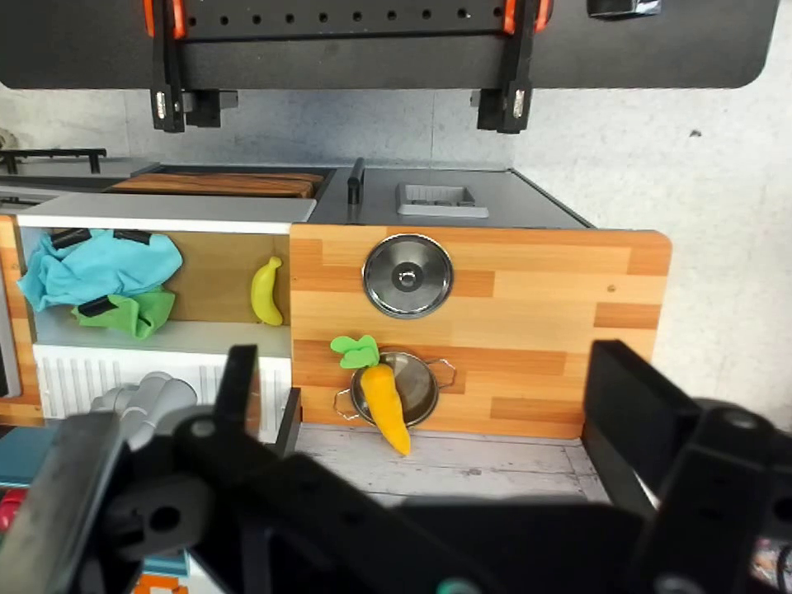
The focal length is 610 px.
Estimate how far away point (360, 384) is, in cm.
67.7
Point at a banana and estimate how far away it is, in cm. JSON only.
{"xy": [262, 283], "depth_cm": 75.4}
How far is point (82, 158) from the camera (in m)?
1.125
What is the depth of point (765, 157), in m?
1.051
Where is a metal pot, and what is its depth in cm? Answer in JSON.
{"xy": [420, 388], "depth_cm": 68.1}
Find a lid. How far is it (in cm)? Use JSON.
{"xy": [409, 265], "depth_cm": 64.4}
